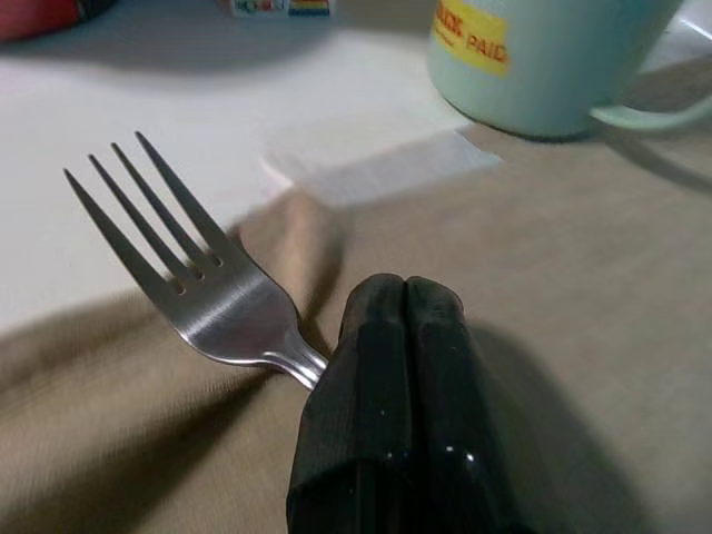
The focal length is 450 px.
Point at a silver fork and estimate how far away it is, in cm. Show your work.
Pixel: (230, 312)
Endpoints: (157, 307), (232, 239)
Apparent span = sqrt((232 - 157)^2 + (307 - 239)^2) = 101 px
True span: about 2.6 cm
Depth = focal length * true span / apparent span = 450 * 2.6 / 101 = 11.6 cm
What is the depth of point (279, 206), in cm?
13.3
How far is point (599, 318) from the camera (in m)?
0.12
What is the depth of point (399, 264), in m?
0.12
